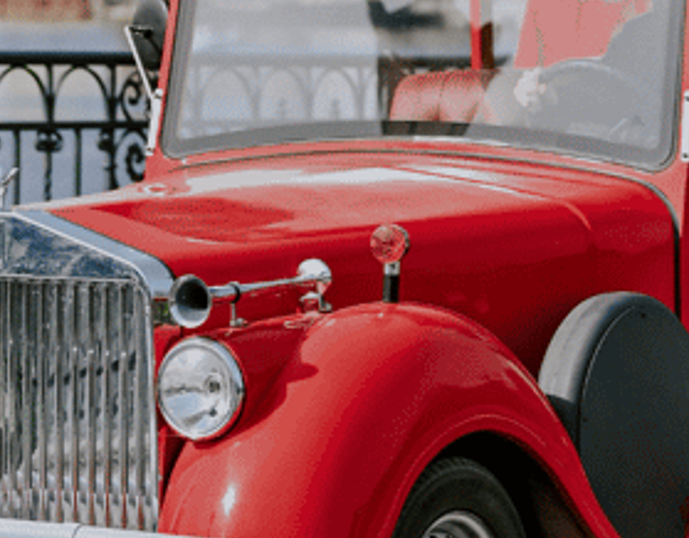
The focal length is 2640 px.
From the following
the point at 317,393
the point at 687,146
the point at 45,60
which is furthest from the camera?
the point at 45,60

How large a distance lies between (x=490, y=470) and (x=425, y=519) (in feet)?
1.22

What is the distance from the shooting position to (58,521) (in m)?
4.68

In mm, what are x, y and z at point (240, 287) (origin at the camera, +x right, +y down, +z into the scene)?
(-180, 32, 4581)

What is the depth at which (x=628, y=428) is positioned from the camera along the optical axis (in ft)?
16.8

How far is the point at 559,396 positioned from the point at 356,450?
69cm

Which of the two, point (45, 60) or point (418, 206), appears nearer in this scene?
point (418, 206)

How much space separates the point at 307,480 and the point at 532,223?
100 centimetres

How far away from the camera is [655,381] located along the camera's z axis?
5.18 metres

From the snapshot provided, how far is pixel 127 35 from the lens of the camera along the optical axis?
20.5 feet

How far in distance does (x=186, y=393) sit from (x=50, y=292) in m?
0.33

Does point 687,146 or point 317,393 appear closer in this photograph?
point 317,393

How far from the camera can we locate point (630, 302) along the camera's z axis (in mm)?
5139

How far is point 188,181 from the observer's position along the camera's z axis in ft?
18.3

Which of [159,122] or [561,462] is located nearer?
[561,462]

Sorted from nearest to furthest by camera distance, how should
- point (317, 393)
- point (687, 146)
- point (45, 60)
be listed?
point (317, 393) < point (687, 146) < point (45, 60)

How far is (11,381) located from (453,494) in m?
0.81

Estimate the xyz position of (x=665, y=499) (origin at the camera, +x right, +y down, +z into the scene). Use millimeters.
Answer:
(636, 458, 5220)

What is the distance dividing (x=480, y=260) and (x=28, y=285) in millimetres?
915

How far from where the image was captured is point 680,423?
5.24m

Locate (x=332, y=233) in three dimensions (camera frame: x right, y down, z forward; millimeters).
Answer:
(-23, -67, 4941)

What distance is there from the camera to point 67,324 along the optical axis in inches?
183

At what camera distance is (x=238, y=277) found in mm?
4714
